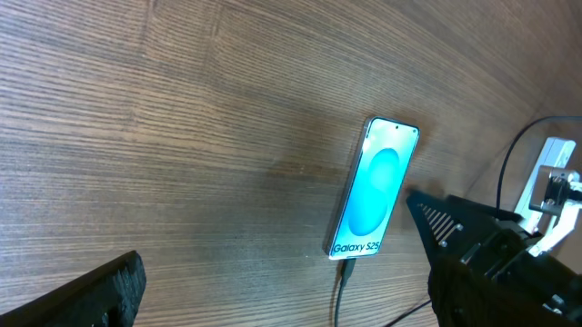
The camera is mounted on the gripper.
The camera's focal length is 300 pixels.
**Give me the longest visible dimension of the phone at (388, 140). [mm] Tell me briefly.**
The length of the phone at (388, 140) is about 143 millimeters.

